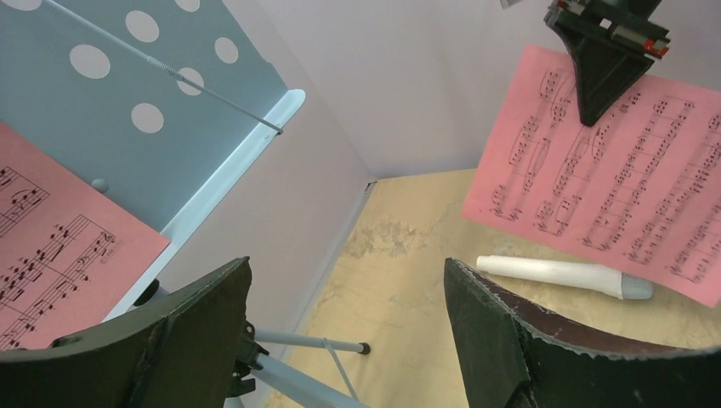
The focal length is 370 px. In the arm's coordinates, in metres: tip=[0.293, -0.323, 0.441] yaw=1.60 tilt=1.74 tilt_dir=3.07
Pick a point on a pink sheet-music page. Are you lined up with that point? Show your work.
Pink sheet-music page: pixel (604, 190)
Where the gripper would land if lowered vertically: below the image
Offset right in the image ≈ 0.185 m
Offset up in the image ≈ 0.230 m
Image right, in the arm's axes = (cos(yaw), sin(yaw)) = (cos(1.60), sin(1.60)) = (-0.029, 1.000)
Image up, in the arm's axes = (-sin(yaw), cos(yaw)) = (-1.000, -0.029)
Move = offset right × image right + offset up × image up = 0.185 × (-0.029, 1.000) + 0.230 × (-1.000, -0.029) = (-0.235, 0.178) m
New position = tip + move = (0.293, -0.323) + (-0.235, 0.178) = (0.058, -0.145) m
Length of the move = √((-0.235)² + 0.178²) = 0.295 m
Lined up (within 0.02 m)? 0.295 ≥ 0.02, so no
